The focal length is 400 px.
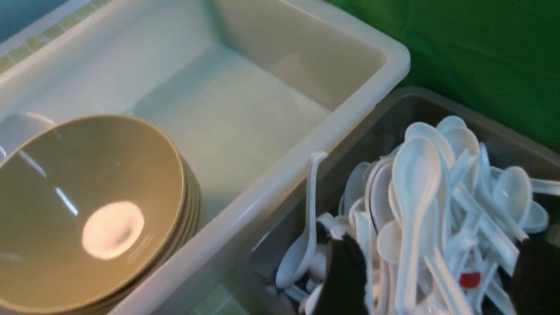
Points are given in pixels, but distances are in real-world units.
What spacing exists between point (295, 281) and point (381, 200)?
126mm

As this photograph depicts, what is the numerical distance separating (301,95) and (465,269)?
0.352 m

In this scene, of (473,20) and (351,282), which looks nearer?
(351,282)

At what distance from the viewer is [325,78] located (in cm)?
52.3

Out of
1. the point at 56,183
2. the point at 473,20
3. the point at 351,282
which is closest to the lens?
the point at 351,282

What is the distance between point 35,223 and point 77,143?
0.102 metres

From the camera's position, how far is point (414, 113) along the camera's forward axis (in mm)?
433

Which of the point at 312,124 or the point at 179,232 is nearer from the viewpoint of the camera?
the point at 179,232

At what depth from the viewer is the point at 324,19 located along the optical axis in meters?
0.443

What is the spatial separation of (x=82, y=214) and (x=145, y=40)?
10.23 inches

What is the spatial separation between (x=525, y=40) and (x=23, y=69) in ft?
1.750

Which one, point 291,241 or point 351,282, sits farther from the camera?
point 291,241

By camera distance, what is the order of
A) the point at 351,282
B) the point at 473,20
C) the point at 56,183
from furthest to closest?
the point at 56,183
the point at 473,20
the point at 351,282

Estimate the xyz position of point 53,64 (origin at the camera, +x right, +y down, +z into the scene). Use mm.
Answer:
(-296, -126, 504)

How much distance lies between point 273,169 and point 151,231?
0.187m

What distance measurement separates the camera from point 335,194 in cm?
41.6

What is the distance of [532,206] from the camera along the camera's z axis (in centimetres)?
36.5

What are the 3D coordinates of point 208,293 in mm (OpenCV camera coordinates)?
(-80, 130, 403)

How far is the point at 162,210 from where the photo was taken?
45.1 centimetres

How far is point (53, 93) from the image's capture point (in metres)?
0.525

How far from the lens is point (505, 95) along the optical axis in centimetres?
36.5

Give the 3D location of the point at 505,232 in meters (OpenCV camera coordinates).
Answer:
(0.184, 0.057, 0.337)

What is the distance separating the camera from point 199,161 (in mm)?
572
